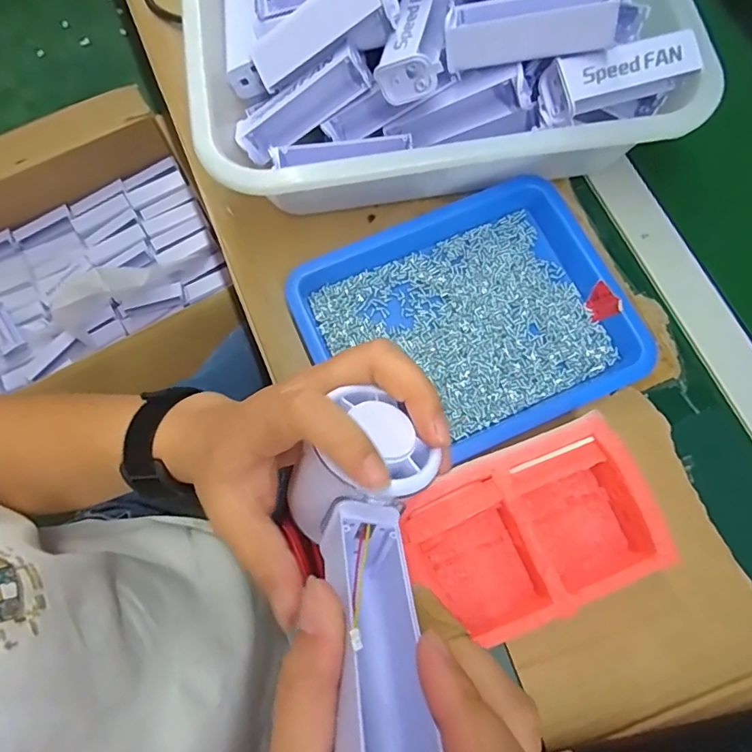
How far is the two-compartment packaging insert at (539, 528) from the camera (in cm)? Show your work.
Edges: (411, 581), (646, 484)
Real span: about 15.6 cm
Span in pixels = sqrt((646 - 411)^2 + (581 - 484)^2) = 254 px
Focal length: about 510 px
Distance from the camera = focal length * real span / span in pixels = 510 * 15.6 / 254 = 31.3 cm
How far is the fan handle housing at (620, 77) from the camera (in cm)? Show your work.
Edges: (540, 97), (699, 49)
Real span: about 11.1 cm
Span in pixels = sqrt((699 - 540)^2 + (97 - 49)^2) = 166 px
Distance from the camera = focal length * real span / span in pixels = 510 * 11.1 / 166 = 34.1 cm
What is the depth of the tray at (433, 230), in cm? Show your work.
Edges: (306, 350), (586, 223)
Real span: about 22.1 cm
Span in pixels = sqrt((586 - 306)^2 + (350 - 223)^2) = 307 px
Distance from the camera = focal length * real span / span in pixels = 510 * 22.1 / 307 = 36.7 cm
